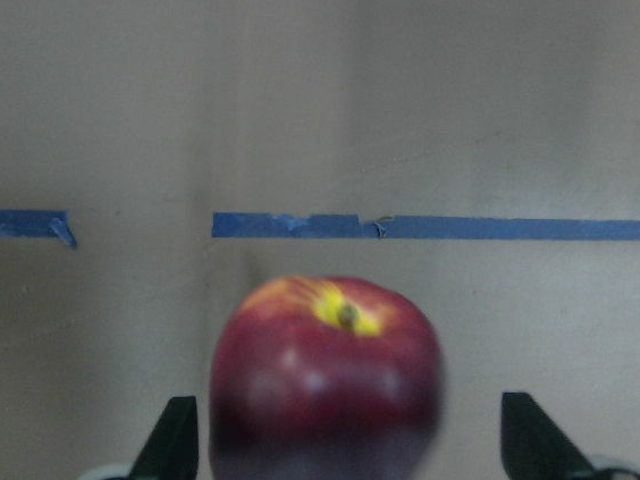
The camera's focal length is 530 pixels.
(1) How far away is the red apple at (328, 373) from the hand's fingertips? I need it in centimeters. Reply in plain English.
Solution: The red apple at (328, 373) lies roughly 3.1 cm from the fingertips.
